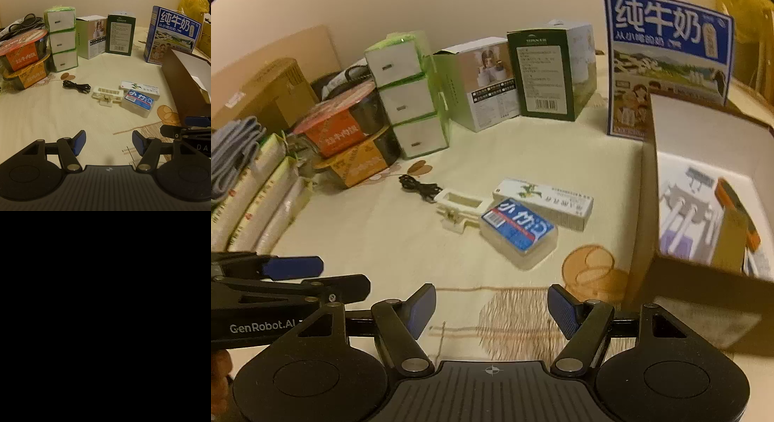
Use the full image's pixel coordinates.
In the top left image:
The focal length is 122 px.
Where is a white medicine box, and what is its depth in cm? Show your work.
Pixel: (140, 88)
Opposite edges: (121, 82), (159, 95)
Size in pixels = sqrt((159 - 121)^2 + (95 - 82)^2) = 40 px
Actual size ≈ 12.7 cm
Distance from the camera = focal length * actual size / size in pixels = 122 * 12.7 / 40 = 38.7 cm
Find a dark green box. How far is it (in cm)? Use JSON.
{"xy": [120, 40], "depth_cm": 52.2}
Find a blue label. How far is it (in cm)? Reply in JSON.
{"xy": [138, 102], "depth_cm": 31.4}
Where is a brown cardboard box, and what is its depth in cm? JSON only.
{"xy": [192, 91], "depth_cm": 26.6}
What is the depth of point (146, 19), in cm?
105.1
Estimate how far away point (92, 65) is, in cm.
48.7
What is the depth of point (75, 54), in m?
0.433
